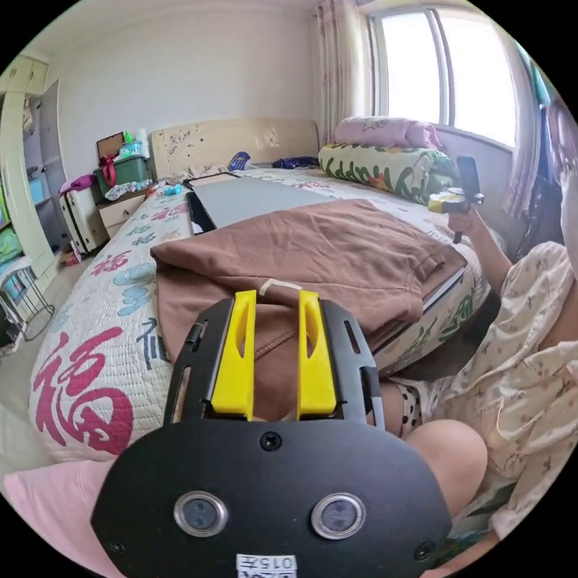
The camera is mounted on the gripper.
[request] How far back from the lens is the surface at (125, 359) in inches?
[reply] 8 inches
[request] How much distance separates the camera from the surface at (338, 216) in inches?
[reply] 19 inches
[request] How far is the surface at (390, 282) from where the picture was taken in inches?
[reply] 12 inches
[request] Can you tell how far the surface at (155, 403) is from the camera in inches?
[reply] 7 inches
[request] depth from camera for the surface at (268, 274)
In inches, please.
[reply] 12 inches
